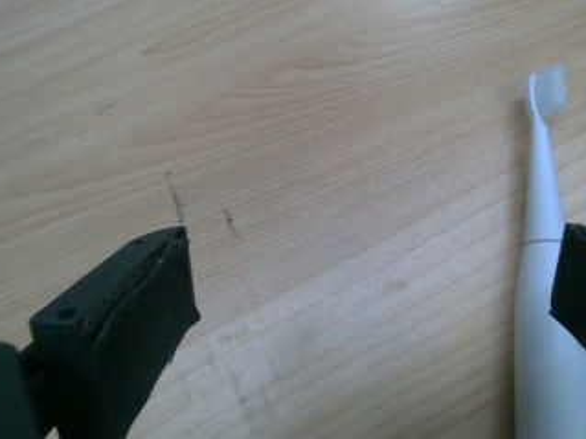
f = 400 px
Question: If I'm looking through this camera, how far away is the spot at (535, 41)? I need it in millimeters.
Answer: 190 mm

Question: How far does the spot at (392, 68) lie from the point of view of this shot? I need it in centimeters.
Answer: 19.9 cm

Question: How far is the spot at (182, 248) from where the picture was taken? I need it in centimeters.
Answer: 8.9 cm

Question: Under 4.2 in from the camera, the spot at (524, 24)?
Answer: nope

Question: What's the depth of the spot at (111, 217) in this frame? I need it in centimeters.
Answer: 19.8 cm

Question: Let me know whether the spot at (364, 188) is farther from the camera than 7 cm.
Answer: yep

